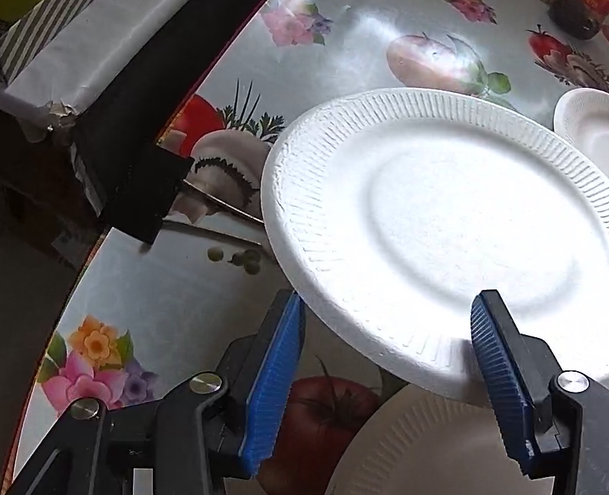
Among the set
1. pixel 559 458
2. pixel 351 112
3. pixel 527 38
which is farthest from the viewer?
pixel 527 38

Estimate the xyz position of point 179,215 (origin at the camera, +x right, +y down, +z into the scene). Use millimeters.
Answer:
(-62, -14, 204)

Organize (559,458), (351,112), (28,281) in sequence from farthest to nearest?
(28,281) → (351,112) → (559,458)

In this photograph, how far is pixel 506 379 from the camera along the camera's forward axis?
3.26 inches

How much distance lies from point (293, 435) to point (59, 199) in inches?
18.42

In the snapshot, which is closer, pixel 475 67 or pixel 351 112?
pixel 351 112

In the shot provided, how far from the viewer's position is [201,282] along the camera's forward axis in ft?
0.634

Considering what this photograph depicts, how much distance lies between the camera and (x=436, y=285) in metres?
0.152

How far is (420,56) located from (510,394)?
0.877ft

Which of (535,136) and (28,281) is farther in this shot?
(28,281)

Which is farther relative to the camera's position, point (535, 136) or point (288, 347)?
point (535, 136)

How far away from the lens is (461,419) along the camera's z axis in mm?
176

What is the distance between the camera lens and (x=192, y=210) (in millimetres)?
206

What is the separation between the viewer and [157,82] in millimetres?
334

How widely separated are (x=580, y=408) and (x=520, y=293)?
0.321 feet

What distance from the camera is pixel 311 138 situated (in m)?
0.170

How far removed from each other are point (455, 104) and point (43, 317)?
2.850 ft

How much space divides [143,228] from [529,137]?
0.203 metres

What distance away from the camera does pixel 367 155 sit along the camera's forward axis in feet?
0.584

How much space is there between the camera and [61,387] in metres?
0.147

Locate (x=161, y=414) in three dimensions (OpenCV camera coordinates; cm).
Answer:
(-3.0, 3.4, 7.8)

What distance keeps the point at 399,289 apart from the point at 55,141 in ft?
1.754

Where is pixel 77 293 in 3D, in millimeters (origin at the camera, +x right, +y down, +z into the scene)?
(-102, 23, 170)
